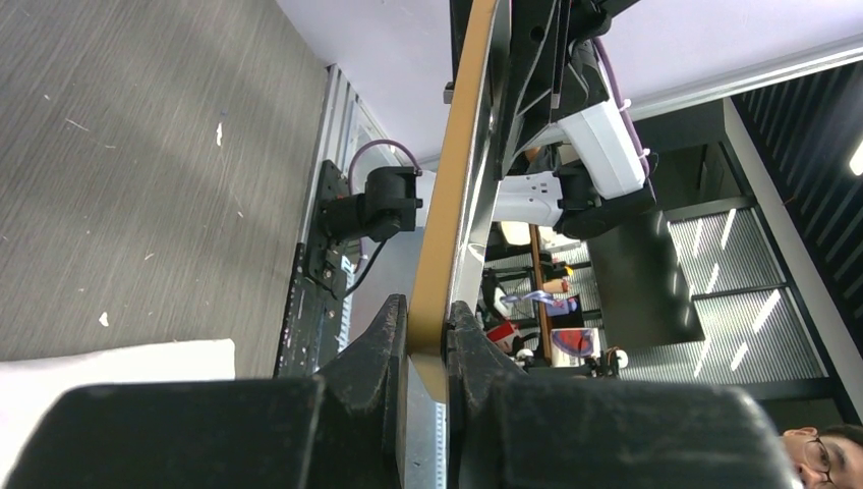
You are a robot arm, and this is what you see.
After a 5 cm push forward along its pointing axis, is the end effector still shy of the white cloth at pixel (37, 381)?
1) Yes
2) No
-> 2) No
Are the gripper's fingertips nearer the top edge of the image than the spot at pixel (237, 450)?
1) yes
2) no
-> 1) yes
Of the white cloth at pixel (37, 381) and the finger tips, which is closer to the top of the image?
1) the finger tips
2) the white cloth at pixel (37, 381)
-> 1) the finger tips
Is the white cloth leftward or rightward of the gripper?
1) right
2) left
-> 2) left
